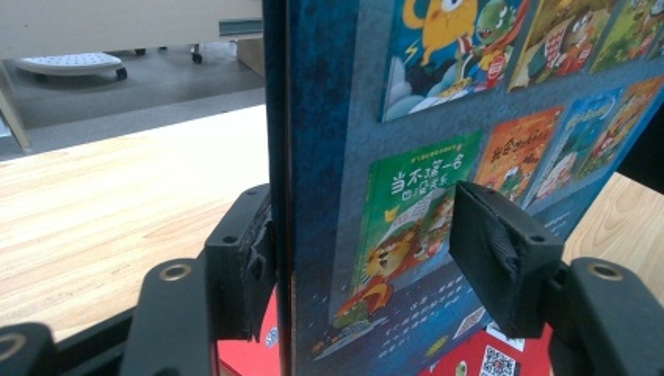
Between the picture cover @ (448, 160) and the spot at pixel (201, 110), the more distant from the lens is the spot at pixel (201, 110).
